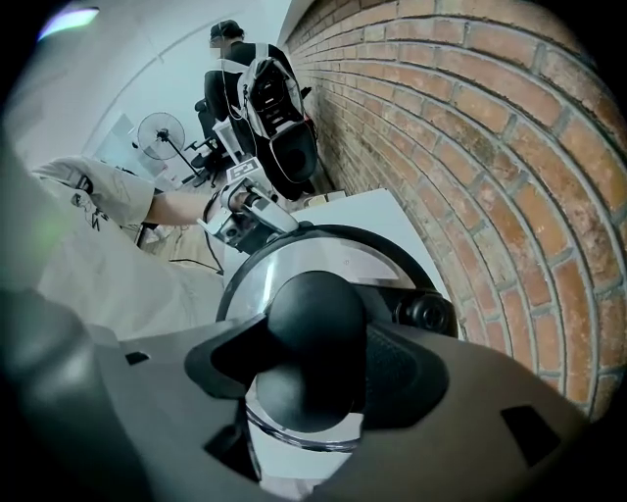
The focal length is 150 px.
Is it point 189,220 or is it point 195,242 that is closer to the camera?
point 189,220

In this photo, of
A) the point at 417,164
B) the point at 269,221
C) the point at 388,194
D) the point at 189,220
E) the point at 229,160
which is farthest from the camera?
the point at 229,160

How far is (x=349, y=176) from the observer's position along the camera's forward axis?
2.901 ft

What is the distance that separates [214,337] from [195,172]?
130.05 inches

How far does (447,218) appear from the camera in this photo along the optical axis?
26.7 centimetres

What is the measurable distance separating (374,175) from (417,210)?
0.908 feet

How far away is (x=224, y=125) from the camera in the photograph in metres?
1.45

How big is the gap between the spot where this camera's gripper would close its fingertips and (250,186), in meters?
0.21

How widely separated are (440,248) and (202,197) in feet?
1.87

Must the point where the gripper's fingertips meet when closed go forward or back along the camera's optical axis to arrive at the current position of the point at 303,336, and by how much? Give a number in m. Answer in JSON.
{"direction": "back", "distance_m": 0.019}

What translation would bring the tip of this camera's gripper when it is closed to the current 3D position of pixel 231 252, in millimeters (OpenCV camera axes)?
(-269, -33, 356)

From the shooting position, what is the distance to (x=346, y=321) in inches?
3.55

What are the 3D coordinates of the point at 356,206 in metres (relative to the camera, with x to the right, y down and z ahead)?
(0.133, -0.126, 0.447)

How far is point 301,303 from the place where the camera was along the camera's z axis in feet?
0.31

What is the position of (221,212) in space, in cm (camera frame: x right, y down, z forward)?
(-14.9, -5.6, 21.7)

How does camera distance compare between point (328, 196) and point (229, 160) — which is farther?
point (229, 160)

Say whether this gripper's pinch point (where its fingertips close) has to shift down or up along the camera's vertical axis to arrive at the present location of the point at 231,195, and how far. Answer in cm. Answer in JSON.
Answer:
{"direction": "up", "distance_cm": 13.1}

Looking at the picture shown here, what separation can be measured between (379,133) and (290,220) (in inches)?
19.08

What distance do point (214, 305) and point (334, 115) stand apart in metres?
1.09

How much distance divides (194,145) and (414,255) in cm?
309.6

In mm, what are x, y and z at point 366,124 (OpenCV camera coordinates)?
(203, -468, 454)

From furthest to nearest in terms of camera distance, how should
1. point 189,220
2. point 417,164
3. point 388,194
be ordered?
1. point 388,194
2. point 417,164
3. point 189,220

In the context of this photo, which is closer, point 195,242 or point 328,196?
point 328,196

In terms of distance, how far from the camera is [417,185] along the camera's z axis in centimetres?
33.5

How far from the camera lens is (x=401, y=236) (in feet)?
1.24

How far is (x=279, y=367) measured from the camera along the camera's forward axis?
8.2cm

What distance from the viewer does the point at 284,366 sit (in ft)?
0.27
